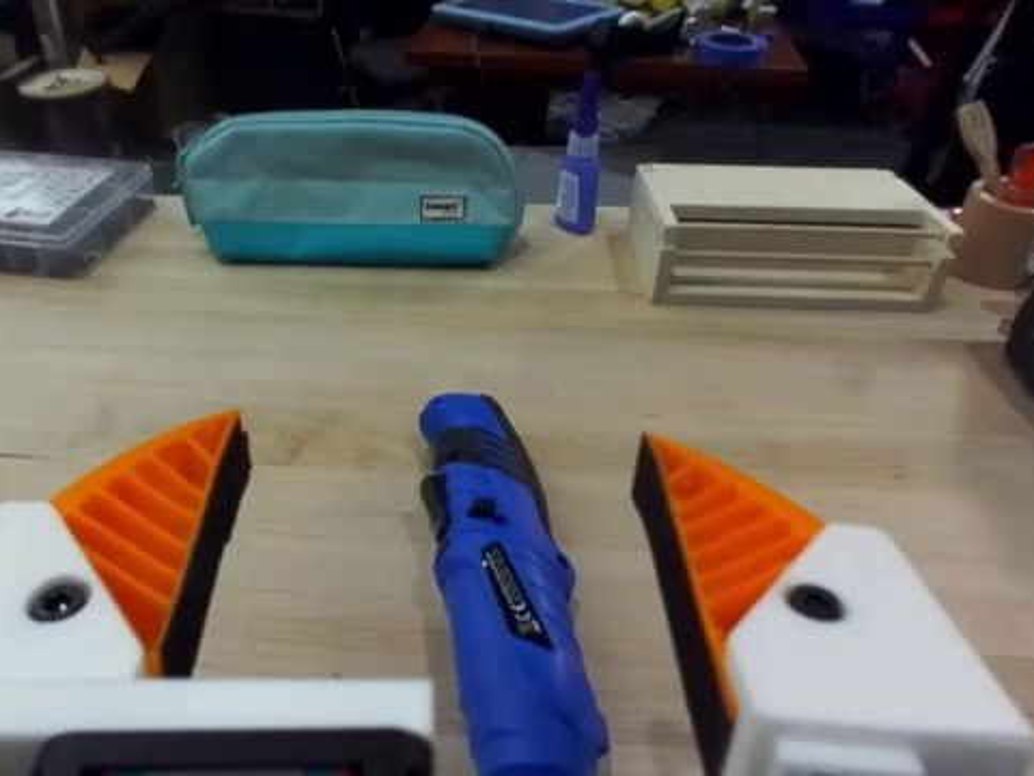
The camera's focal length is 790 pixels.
The breadth of the teal pouch is about ten centimetres.
The picture puts the teal pouch at a depth of fifty-six centimetres.
The real-world length of the teal pouch comes to approximately twenty-four centimetres.
